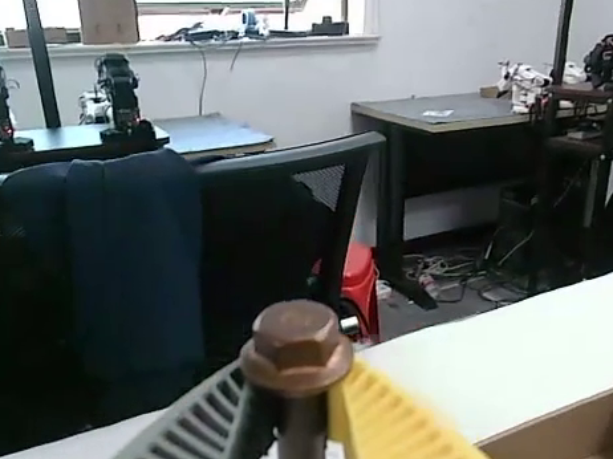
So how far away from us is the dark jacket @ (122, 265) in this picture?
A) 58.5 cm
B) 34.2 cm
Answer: A
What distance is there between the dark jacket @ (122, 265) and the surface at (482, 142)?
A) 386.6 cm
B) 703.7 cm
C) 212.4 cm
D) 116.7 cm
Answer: C
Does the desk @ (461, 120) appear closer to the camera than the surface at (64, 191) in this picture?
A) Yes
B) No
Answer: B
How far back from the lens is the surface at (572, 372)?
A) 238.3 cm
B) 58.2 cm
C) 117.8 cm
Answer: B
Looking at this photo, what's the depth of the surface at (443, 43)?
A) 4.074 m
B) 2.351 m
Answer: B
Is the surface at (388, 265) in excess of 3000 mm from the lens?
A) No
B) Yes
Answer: A
